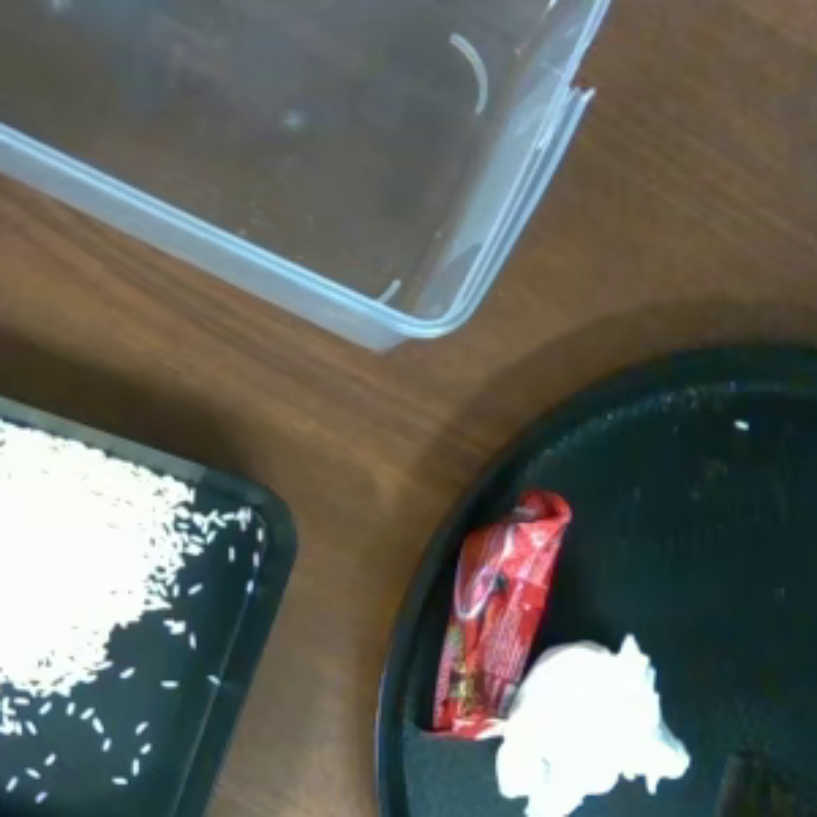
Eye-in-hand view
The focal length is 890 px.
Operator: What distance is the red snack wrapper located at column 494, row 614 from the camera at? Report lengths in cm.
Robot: Depth: 37.4 centimetres.
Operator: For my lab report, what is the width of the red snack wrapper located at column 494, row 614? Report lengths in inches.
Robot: Around 1.4 inches, I'd say.
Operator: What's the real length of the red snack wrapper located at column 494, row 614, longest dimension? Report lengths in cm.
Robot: About 10.9 centimetres.
